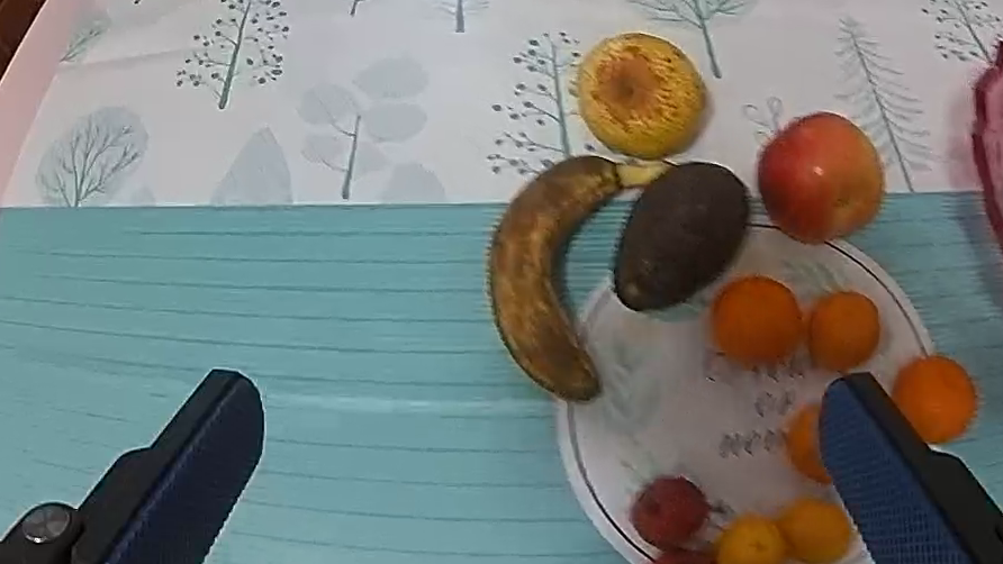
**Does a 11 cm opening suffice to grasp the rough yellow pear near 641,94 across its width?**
Yes.

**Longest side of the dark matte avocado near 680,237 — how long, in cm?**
8.0 cm.

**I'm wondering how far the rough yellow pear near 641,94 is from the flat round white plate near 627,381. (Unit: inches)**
5.8 in.

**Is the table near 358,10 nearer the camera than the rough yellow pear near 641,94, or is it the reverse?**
The rough yellow pear.

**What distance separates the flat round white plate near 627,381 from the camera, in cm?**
32.6 cm.

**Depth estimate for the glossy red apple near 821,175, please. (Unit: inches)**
12.8 in.

